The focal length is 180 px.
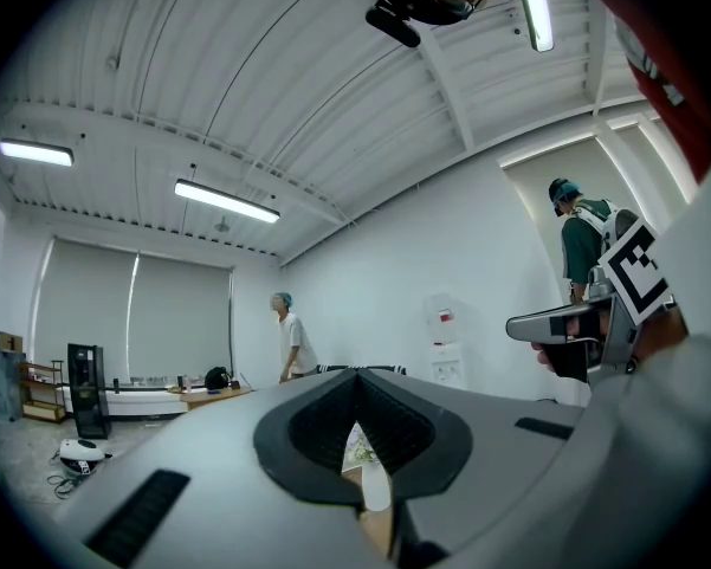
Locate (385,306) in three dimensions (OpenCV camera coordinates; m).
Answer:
(0.353, 0.270, 2.110)

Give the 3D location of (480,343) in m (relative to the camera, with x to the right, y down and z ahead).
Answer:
(1.169, 0.560, 1.435)

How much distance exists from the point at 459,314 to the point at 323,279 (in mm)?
1992

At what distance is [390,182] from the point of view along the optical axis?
199.8cm

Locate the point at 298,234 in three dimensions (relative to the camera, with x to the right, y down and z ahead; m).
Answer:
(-0.972, -0.849, 2.915)

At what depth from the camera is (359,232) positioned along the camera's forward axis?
246.4 cm

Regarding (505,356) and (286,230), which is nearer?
(505,356)

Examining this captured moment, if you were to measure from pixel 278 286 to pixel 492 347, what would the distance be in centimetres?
352.2

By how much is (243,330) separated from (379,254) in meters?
2.583

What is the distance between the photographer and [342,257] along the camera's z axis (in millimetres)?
2611

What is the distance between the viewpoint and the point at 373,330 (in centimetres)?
217.2

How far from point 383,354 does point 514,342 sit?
1.372 m

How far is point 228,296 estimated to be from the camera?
2.778 meters

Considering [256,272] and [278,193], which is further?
[256,272]

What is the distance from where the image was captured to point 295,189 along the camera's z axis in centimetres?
186.2

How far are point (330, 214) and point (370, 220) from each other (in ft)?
1.810

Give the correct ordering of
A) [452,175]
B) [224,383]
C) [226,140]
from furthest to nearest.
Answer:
[224,383] > [452,175] > [226,140]

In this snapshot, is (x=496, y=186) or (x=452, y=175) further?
(x=452, y=175)

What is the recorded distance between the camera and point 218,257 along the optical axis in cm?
263.9

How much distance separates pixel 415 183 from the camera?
198.6 centimetres

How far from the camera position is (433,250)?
1806 mm

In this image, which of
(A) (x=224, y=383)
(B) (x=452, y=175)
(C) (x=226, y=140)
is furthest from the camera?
(A) (x=224, y=383)

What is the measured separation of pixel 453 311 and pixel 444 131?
1.814 meters
